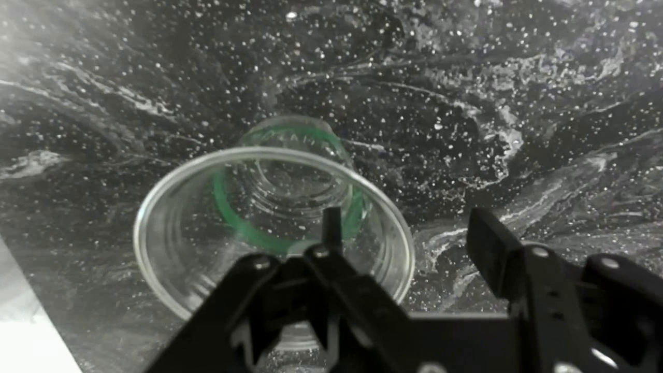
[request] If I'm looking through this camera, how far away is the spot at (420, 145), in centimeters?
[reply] 19.4 cm
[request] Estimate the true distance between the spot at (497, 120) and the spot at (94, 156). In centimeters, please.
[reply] 20.9 cm
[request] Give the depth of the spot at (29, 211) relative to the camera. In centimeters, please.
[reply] 23.1 cm
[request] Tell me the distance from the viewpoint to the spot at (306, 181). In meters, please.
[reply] 0.206 m
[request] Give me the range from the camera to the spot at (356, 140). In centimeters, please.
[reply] 19.5 cm
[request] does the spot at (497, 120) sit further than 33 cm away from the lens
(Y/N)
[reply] N
